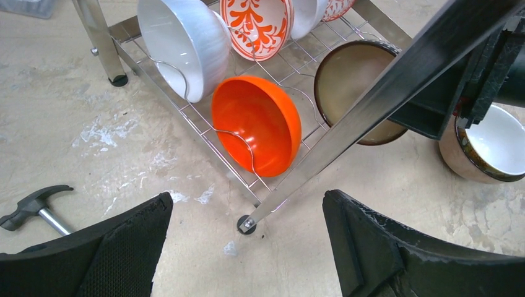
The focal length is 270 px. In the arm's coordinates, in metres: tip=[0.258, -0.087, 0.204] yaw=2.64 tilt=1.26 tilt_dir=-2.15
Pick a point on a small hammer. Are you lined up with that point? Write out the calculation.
Small hammer: pixel (34, 207)
Spot straight below the gripper: (224, 236)
Error right in the picture ≈ -0.199 m
Error up in the picture ≈ 0.021 m
Picture right, in the arm's axes = (cos(yaw), sin(yaw)) = (cos(2.64), sin(2.64)) = (-0.877, 0.481)
Picture up, in the arm's axes = (-sin(yaw), cos(yaw)) = (-0.481, -0.877)
Move = error right * picture right + error up * picture up = -0.199 * (-0.877, 0.481) + 0.021 * (-0.481, -0.877) = (0.164, -0.114) m
Goal = tip + move = (0.258, -0.087) + (0.164, -0.114) = (0.422, -0.201) m
Distance to move = sqrt(0.164^2 + (-0.114)^2) = 0.200 m
Lined up (within 0.02 m)? 0.200 >= 0.02, so no
